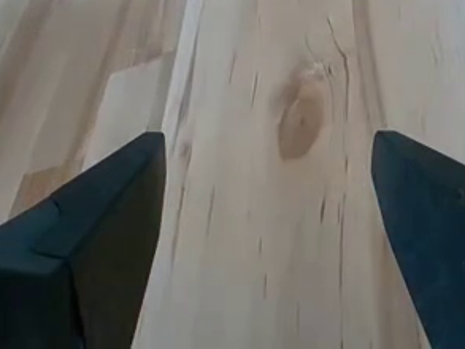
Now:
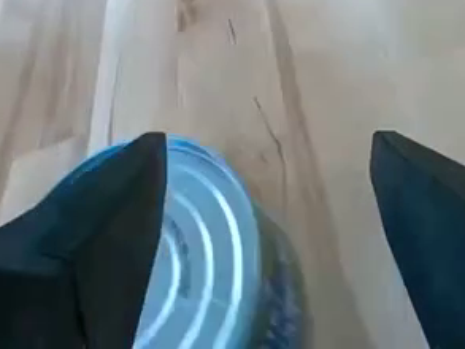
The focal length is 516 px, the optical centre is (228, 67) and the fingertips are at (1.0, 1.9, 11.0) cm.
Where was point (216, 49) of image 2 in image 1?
out of view
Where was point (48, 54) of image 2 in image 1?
out of view
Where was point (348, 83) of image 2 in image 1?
[417, 2]
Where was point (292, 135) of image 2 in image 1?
[358, 49]
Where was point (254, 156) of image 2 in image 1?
[321, 68]
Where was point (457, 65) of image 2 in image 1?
out of view
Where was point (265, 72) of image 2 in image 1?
out of view
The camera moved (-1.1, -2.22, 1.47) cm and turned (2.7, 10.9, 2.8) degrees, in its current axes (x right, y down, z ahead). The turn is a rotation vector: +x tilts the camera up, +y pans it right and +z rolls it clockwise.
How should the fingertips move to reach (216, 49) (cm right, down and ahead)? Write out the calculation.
Match in image 1: out of view, so can't triangulate
Depth by eye ~ 21.9 cm
Right of the camera = (x - centre x) * depth / focal length = (216 - 228) * 21.9 / 516 = -0.5 cm
Down from the camera = (y - centre y) * depth / focal length = (49 - 67) * 21.9 / 516 = -0.8 cm
From the fingertips = (right, down, depth) - fingertips = (-0.5, -0.8, 21.9) - (1.0, 1.9, 11.0) = (-1.5, -2.7, 10.9) cm
If I closed now, would that point be between the fingertips? no
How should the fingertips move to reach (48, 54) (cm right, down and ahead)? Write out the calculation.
Match in image 1: out of view, so can't triangulate
Depth by eye ~ 27.7 cm
Right of the camera = (x - centre x) * depth / focal length = (48 - 228) * 27.7 / 516 = -9.7 cm
Down from the camera = (y - centre y) * depth / focal length = (54 - 67) * 27.7 / 516 = -0.7 cm
From the fingertips = (right, down, depth) - fingertips = (-9.7, -0.7, 27.7) - (1.0, 1.9, 11.0) = (-10.7, -2.6, 16.7) cm
If I closed now, would that point be between the fingertips? no
